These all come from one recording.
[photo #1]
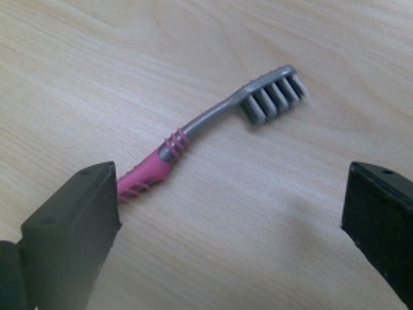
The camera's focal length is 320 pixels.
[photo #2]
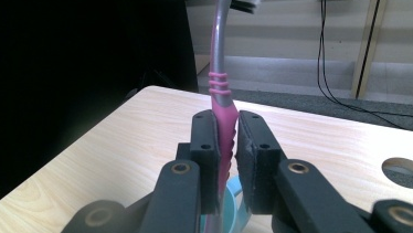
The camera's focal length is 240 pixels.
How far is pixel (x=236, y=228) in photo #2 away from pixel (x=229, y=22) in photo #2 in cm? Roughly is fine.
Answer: Approx. 145 cm
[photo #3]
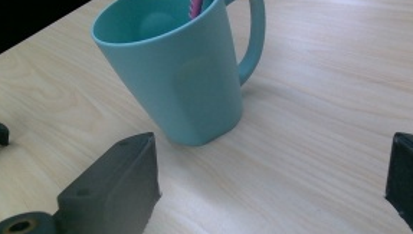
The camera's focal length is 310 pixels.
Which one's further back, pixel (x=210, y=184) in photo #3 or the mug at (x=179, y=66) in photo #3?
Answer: Pixel (x=210, y=184) in photo #3
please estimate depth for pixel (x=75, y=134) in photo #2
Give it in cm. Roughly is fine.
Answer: Approx. 115 cm
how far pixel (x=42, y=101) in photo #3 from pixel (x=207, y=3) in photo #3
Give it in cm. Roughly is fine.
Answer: Approx. 24 cm
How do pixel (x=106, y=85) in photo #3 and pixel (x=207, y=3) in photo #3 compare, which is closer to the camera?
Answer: Pixel (x=207, y=3) in photo #3
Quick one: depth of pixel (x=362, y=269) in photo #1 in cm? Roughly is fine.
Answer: Approx. 12 cm
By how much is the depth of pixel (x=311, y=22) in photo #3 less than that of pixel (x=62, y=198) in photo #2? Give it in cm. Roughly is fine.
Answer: 6 cm
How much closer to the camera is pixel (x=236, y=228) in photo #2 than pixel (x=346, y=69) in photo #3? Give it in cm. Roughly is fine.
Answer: 6 cm
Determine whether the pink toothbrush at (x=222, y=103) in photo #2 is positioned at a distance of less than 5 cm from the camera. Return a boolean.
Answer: False
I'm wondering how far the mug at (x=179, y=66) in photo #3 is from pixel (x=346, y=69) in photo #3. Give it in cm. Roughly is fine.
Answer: Approx. 16 cm
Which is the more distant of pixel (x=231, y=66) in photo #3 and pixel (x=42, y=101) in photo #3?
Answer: Pixel (x=42, y=101) in photo #3
